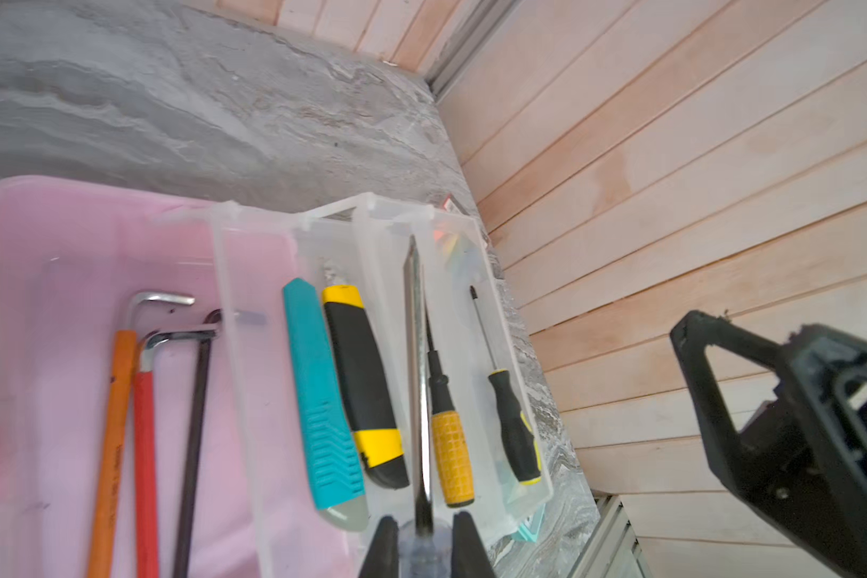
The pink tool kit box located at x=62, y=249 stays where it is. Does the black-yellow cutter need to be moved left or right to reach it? left
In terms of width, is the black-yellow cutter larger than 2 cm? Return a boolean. true
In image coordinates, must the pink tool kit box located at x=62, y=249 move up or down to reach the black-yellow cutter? down
